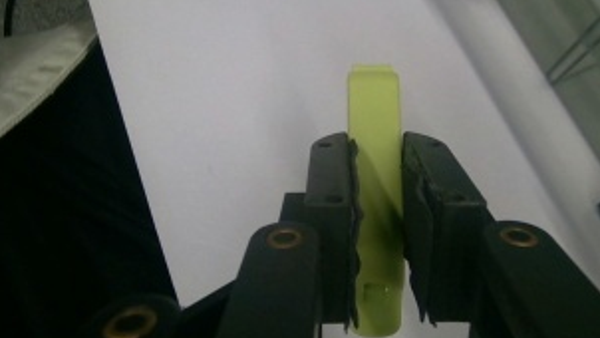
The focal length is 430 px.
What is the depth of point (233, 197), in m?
0.154
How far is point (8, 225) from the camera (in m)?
0.210
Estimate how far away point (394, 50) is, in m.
0.167
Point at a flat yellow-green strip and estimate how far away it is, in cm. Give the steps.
Position in the image: (374, 164)
Edge pixels: (374, 66), (378, 336)
Size in pixels = √((378 − 374)² + (336 − 66)²) = 270 px
True size ≈ 5.7 cm
Distance = focal length × true size ÷ size in pixels = 430 × 5.7 ÷ 270 = 9.1 cm
